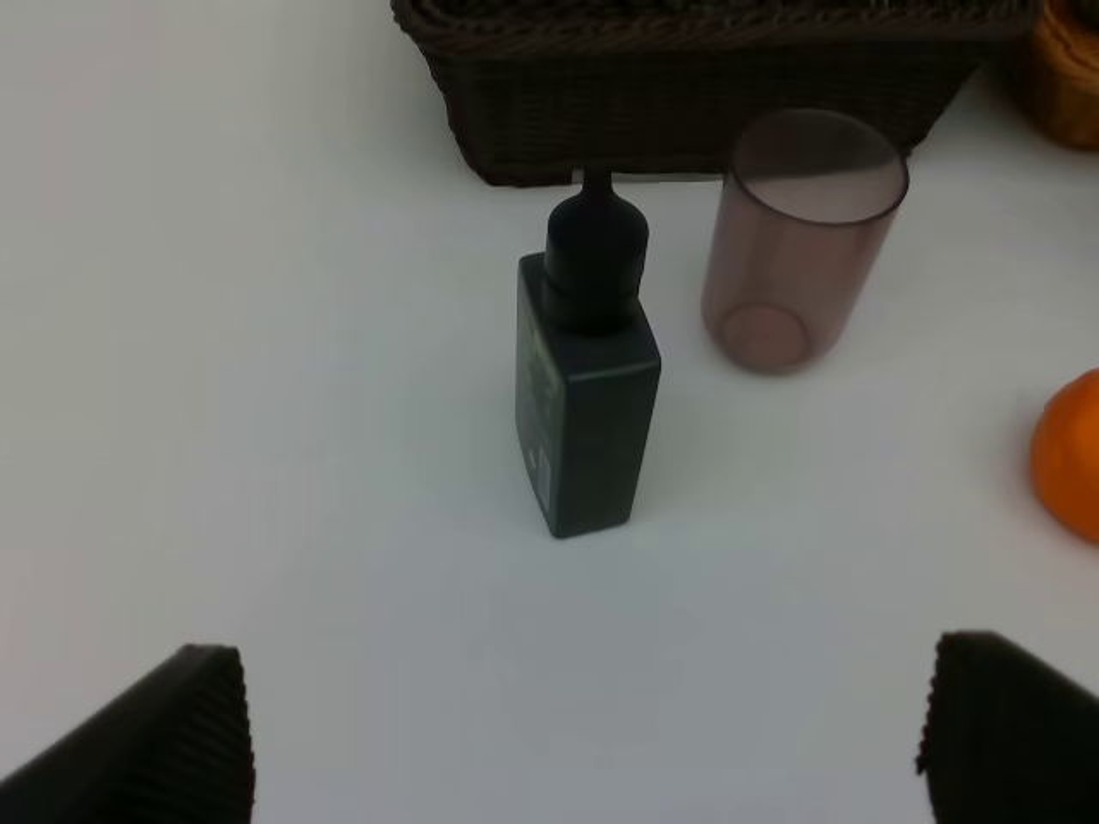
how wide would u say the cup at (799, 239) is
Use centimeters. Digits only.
6.5
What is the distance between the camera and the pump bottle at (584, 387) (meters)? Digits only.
0.335
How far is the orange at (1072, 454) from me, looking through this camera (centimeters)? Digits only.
40.1
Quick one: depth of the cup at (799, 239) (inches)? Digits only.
15.3
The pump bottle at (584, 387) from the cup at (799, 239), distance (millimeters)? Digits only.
113
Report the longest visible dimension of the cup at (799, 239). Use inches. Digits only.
4.4
